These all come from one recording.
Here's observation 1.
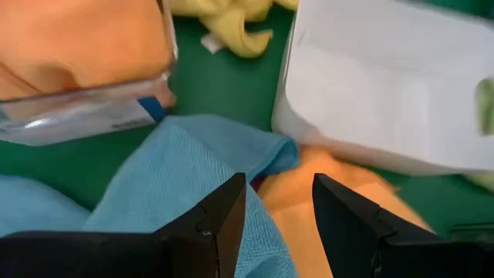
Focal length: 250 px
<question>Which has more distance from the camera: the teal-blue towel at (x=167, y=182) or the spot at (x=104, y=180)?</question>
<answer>spot at (x=104, y=180)</answer>
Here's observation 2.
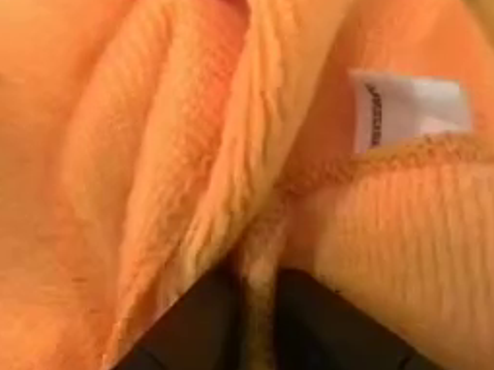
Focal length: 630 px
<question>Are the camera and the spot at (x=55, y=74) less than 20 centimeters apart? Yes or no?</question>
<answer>Yes.</answer>
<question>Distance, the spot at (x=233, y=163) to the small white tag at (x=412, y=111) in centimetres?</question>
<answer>3.1</answer>
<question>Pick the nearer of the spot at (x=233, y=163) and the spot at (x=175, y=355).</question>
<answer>spot at (x=175, y=355)</answer>
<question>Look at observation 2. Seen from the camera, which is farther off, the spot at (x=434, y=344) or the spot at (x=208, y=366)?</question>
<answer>spot at (x=434, y=344)</answer>
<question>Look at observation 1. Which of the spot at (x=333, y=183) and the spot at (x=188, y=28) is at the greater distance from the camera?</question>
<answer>spot at (x=188, y=28)</answer>
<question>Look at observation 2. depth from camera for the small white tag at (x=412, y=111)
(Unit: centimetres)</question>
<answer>10.5</answer>
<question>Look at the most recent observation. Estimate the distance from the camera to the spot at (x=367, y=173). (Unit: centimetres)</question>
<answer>10.1</answer>
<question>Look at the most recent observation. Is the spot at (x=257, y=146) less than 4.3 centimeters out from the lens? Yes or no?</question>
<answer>No.</answer>
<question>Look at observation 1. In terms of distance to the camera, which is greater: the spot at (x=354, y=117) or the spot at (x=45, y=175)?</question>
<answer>spot at (x=354, y=117)</answer>
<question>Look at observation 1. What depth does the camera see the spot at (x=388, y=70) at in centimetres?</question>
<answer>28.9</answer>
